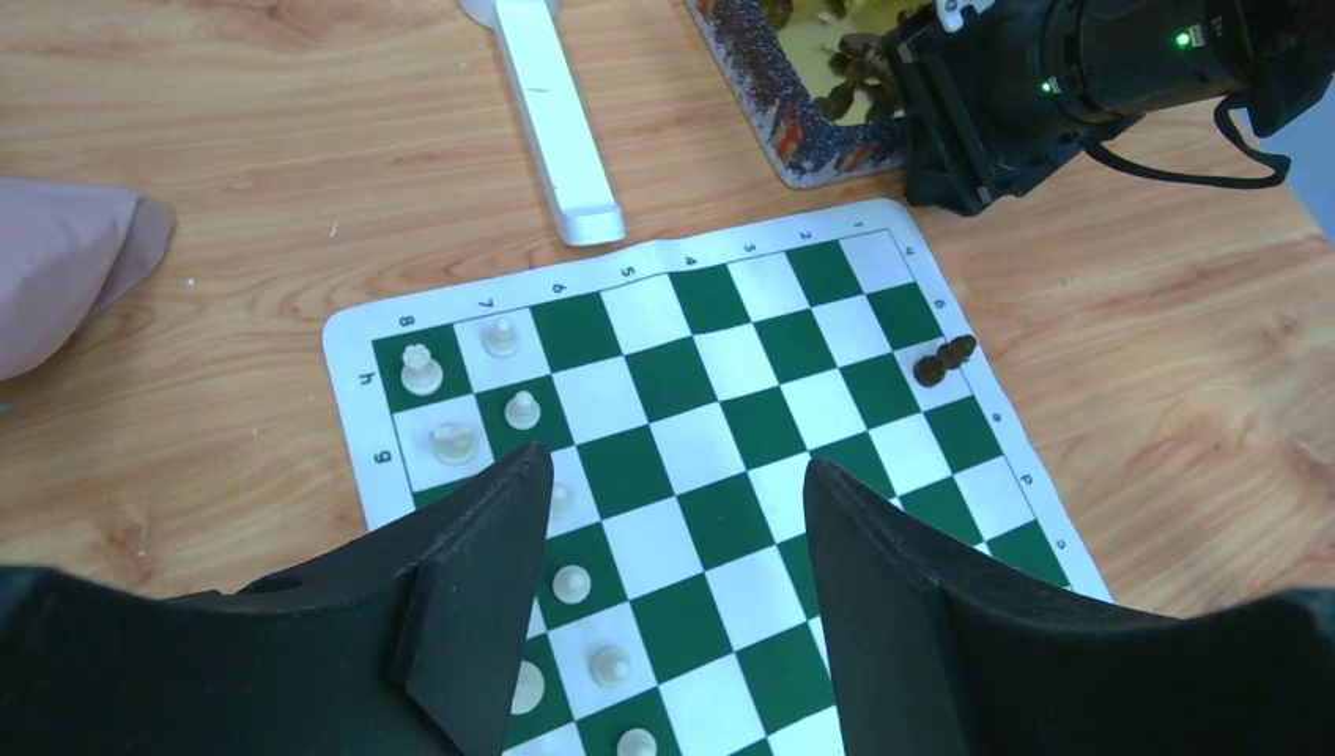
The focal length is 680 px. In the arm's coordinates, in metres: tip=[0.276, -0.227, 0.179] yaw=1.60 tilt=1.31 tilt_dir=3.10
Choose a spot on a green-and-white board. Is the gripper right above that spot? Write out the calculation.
Green-and-white board: pixel (739, 408)
Going straight down, the gripper lands at: (591, 579)
Offset right in the image ≈ 0.069 m
Offset up in the image ≈ 0.088 m
Image right, in the arm's axes = (cos(yaw), sin(yaw)) = (cos(1.60), sin(1.60)) = (-0.029, 1.000)
Image up, in the arm's axes = (-sin(yaw), cos(yaw)) = (-1.000, -0.029)
Move = offset right * image right + offset up * image up = 0.069 * (-0.029, 1.000) + 0.088 * (-1.000, -0.029) = (-0.090, 0.066) m
New position = tip + move = (0.276, -0.227) + (-0.090, 0.066) = (0.186, -0.161) m
Length of the move = sqrt((-0.090)^2 + 0.066^2) = 0.112 m
Lined up (within 0.02 m)? 0.112 >= 0.02, so no
